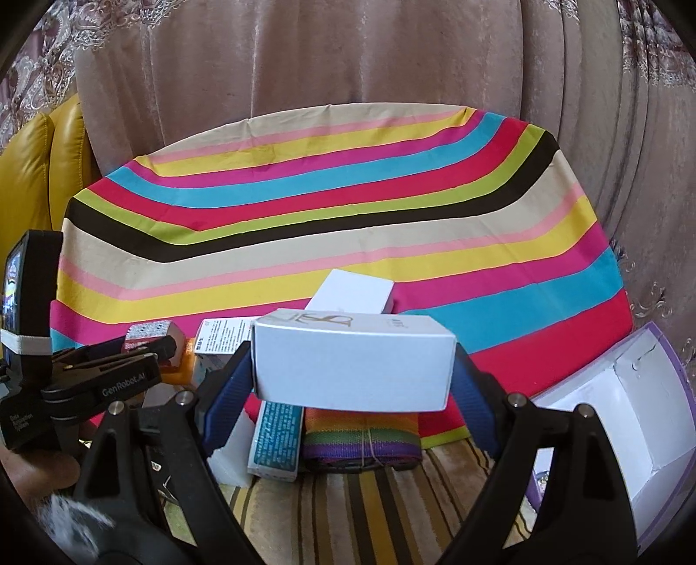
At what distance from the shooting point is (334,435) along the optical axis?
14.6 centimetres

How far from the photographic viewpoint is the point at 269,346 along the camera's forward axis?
0.101m

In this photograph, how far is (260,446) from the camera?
135 millimetres

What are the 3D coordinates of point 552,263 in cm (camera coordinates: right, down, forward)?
(28.7, -1.1, 30.7)

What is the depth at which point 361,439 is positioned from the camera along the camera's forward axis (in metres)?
0.141

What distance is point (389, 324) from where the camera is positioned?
0.116m

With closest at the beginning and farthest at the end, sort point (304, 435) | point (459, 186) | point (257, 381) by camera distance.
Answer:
point (257, 381) → point (304, 435) → point (459, 186)

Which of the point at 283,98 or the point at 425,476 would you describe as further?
the point at 283,98

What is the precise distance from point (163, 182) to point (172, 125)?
0.471 feet

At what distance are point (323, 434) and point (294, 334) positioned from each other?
0.094m

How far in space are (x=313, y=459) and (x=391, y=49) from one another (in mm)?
689

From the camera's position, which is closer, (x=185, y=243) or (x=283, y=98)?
(x=185, y=243)

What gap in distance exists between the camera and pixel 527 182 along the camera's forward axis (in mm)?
377

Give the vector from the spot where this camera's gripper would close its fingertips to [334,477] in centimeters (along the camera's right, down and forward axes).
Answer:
(-1.3, 10.1, 1.0)

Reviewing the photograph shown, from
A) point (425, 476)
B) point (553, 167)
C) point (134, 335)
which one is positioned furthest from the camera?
point (553, 167)

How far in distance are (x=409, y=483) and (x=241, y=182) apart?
57.4 cm

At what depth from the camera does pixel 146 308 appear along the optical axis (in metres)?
0.289

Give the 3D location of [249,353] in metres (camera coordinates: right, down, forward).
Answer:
(-0.042, 0.034, 0.102)

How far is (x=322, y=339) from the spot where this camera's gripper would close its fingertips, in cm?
3.4

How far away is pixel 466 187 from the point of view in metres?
0.455

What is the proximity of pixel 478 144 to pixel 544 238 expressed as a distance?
0.257m

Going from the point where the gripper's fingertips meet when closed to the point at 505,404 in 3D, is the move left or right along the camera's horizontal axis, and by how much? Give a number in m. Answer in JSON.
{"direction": "right", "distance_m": 0.047}

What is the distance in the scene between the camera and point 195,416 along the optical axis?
0.063 m

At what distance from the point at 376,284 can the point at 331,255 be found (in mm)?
114

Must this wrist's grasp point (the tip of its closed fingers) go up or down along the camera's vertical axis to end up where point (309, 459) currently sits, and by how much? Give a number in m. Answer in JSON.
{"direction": "down", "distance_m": 0.085}

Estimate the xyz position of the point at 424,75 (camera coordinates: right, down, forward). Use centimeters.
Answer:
(16.9, -45.6, 48.7)
